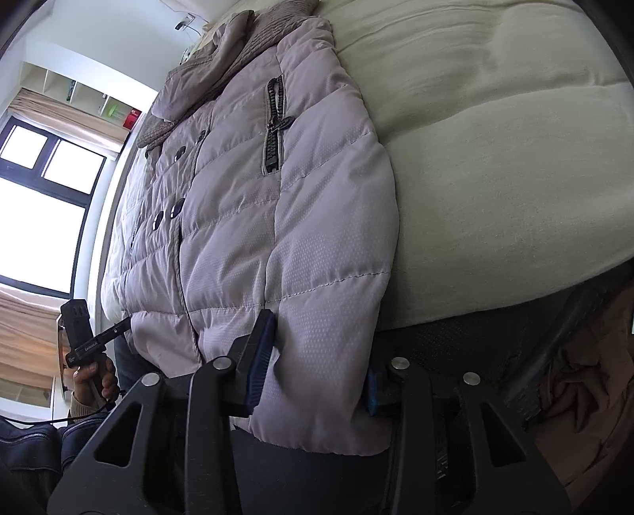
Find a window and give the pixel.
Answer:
[44, 190]

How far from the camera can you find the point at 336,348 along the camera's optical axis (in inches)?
3.46

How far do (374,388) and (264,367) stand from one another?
1.71 inches

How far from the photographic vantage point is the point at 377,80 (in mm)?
131

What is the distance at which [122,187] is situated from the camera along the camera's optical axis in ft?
4.060

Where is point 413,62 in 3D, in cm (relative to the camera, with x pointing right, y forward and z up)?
(6.9, 11.5, 12.9)

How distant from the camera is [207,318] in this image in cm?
16.4

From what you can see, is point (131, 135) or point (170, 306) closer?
point (170, 306)

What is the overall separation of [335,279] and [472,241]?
0.206 ft

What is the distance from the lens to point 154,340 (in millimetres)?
227

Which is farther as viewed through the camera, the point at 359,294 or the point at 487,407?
the point at 359,294

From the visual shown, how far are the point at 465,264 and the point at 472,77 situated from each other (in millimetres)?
113

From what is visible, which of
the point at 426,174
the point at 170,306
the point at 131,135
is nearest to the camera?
the point at 426,174

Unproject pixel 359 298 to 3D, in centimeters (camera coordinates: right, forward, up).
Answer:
(1.9, 9.3, -1.7)

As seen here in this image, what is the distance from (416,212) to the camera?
10.6 cm

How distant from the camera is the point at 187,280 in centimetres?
18.6

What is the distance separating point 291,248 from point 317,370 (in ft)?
0.198

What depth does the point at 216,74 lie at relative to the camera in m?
0.279
